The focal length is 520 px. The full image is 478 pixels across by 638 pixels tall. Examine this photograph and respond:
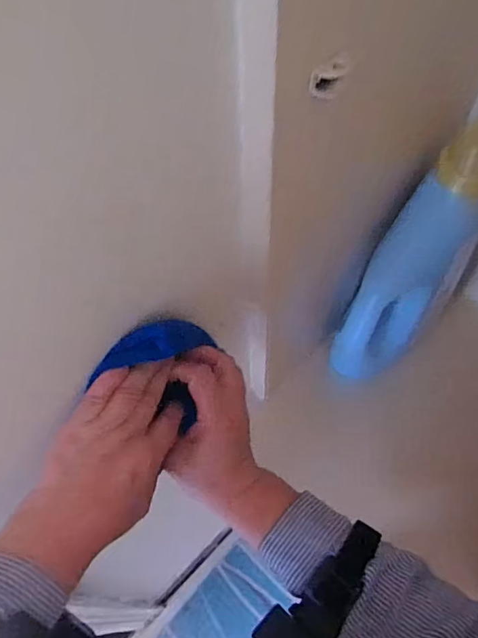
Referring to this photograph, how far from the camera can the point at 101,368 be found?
359 millimetres

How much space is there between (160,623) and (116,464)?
3.242 ft

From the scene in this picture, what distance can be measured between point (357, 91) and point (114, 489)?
0.553m

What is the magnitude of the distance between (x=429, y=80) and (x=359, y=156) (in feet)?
0.378

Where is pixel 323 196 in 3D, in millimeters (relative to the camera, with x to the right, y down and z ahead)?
(114, -164, 709)

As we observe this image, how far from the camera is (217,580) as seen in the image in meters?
1.169

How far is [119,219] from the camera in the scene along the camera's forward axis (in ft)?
1.197

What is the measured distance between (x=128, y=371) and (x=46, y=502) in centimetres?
9.9

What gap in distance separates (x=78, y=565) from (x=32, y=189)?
244 mm

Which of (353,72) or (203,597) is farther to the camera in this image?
(203,597)

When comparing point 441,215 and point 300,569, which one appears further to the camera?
point 441,215

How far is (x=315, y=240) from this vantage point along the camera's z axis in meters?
0.727

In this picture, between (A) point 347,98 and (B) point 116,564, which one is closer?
(A) point 347,98

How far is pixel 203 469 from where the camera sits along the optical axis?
0.382 meters

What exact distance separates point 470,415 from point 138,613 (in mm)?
868

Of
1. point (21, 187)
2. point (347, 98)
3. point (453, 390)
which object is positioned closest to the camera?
point (21, 187)

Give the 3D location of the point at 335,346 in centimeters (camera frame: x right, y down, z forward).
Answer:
(12.2, 3.6, 65.8)

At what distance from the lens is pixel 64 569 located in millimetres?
317

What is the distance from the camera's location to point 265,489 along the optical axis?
385 millimetres

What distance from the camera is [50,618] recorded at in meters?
0.300

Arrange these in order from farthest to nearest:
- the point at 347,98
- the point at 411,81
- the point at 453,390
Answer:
the point at 453,390, the point at 347,98, the point at 411,81

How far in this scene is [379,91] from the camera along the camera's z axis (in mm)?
634

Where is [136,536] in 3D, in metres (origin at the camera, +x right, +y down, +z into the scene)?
(-0.225, 0.477, 1.118)
